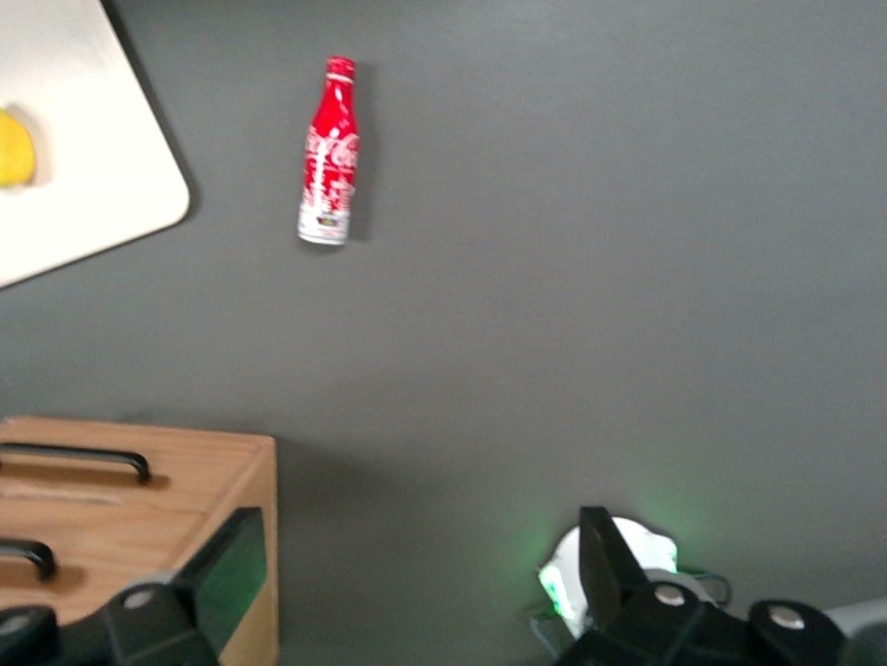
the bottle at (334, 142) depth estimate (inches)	21.7
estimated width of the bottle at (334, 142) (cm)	5.4
